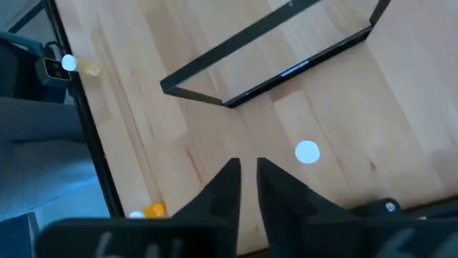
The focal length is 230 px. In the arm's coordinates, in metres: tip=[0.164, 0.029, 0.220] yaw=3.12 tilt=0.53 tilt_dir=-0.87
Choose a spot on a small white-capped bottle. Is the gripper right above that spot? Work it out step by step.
Small white-capped bottle: pixel (308, 152)
Spot straight below the gripper: (295, 146)
Error right in the image ≈ 0.018 m
Error up in the image ≈ -0.008 m
Image right, in the arm's axes = (cos(yaw), sin(yaw)) = (cos(3.12), sin(3.12)) = (-1.000, 0.022)
Image up, in the arm's axes = (-sin(yaw), cos(yaw)) = (-0.022, -1.000)
Move = error right · image right + error up · image up = 0.018 · (-1.000, 0.022) + (-0.008) · (-0.022, -1.000) = (-0.018, 0.008) m
Goal = tip + move = (0.164, 0.029) + (-0.018, 0.008) = (0.146, 0.037) m
Length of the move = √((-0.018)² + 0.008²) = 0.01970 m
Lined up (within 0.02 m)? 0.01970 < 0.02, so yes
